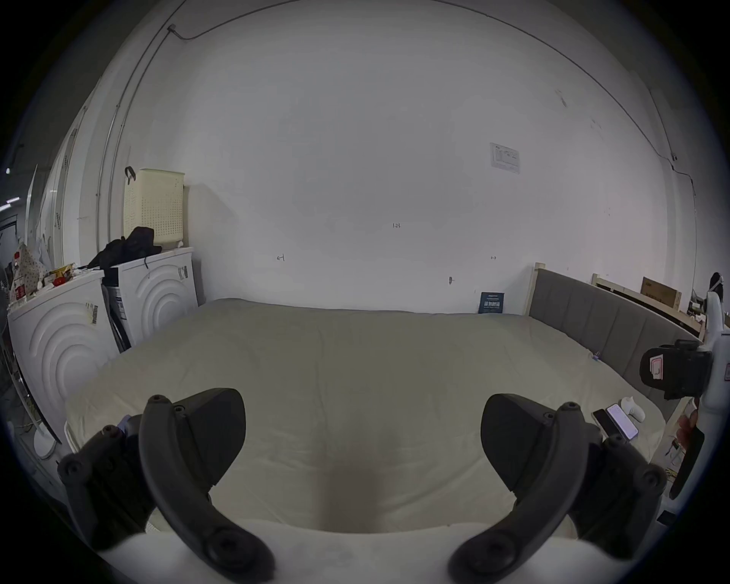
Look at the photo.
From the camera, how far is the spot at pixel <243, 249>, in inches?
45.1 in
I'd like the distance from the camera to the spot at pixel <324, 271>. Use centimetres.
117.2 cm
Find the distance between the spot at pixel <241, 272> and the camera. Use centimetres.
118.2 cm
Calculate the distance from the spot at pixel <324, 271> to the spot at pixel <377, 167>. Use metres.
0.634 m
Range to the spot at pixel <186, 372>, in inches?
19.4 in
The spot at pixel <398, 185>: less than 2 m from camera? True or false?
true
